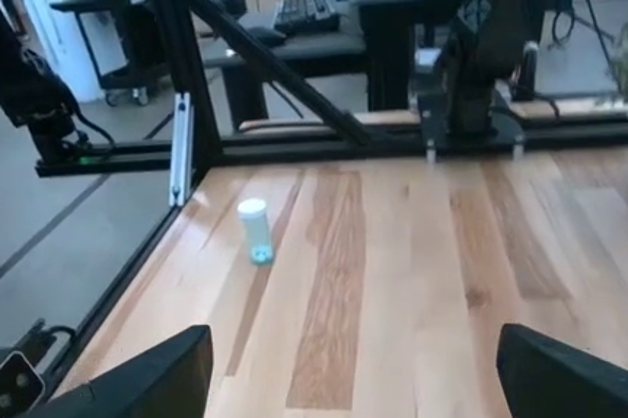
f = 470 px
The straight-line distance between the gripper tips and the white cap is 34.8 centimeters.
